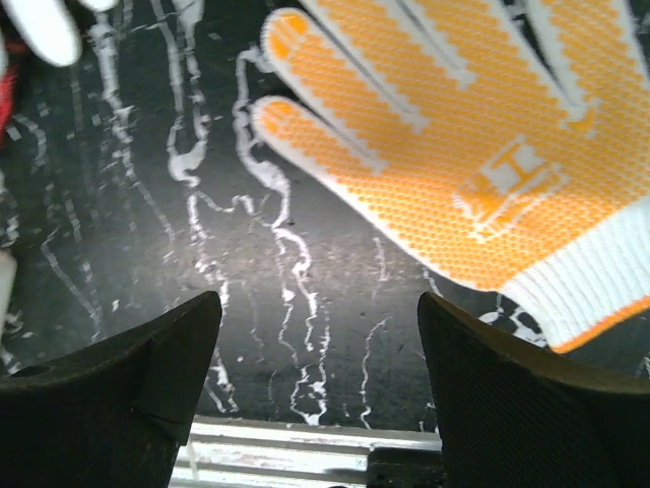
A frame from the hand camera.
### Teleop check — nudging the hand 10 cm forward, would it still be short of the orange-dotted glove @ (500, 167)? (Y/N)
N

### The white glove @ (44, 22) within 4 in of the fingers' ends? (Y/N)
N

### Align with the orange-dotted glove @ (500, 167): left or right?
right

